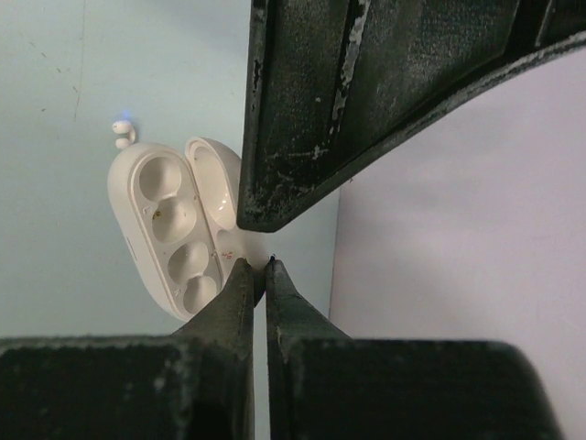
Does point (13, 422) appear closer to the camera than the white charging case seen at (168, 229) in this picture?
Options: Yes | No
Answer:
Yes
Now determine: point (569, 126) or point (413, 225), which is farther from the camera?
Options: point (413, 225) | point (569, 126)
Answer:
point (413, 225)
I want to know how far point (159, 128) is from the camera.
Options: 19.2 centimeters | 4.5 centimeters | 39.8 centimeters | 9.3 centimeters
Answer:
39.8 centimeters
How much distance separates the camera from point (441, 323)?
Options: 11.6 centimeters | 24.2 centimeters | 50.4 centimeters | 5.6 centimeters
Answer:
50.4 centimeters
Estimate the distance from the camera to point (245, 248).
Options: 12.8 centimeters | 6.5 centimeters | 25.3 centimeters
Answer:
12.8 centimeters
What's the distance from my viewpoint to point (557, 261)?
Options: 11.8 centimeters | 84.1 centimeters | 43.7 centimeters | 22.7 centimeters
Answer:
43.7 centimeters
